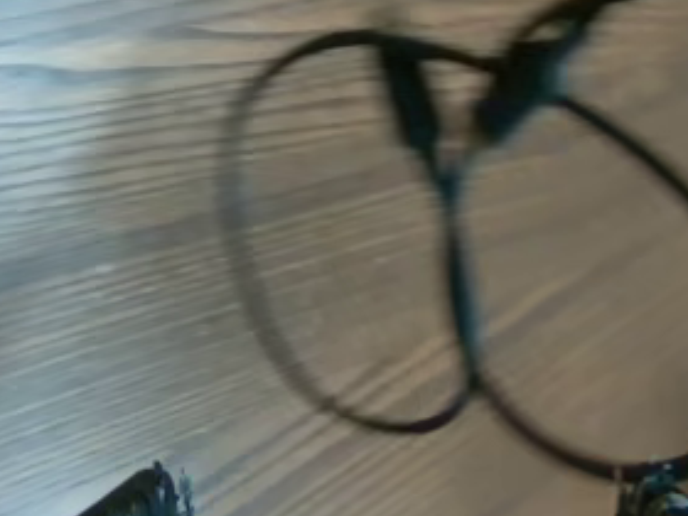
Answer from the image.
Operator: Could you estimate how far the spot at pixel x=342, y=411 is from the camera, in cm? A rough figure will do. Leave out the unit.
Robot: 38
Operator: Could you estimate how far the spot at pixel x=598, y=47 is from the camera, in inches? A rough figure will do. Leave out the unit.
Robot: 18
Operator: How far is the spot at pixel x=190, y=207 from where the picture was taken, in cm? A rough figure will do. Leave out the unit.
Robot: 33
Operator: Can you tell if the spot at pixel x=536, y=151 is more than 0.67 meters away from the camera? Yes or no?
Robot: no
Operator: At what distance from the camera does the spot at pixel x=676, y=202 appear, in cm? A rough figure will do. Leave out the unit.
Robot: 50
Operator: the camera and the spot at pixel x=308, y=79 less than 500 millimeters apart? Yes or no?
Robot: yes
